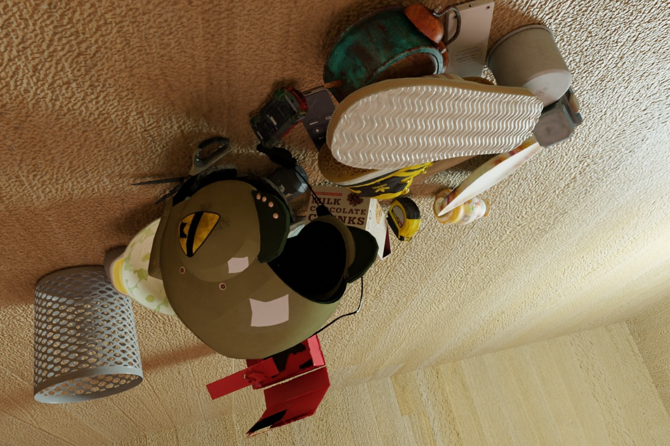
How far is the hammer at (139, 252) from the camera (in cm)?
95.9
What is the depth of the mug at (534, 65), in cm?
70.9
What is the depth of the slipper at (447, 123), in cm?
62.6
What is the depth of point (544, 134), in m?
0.81
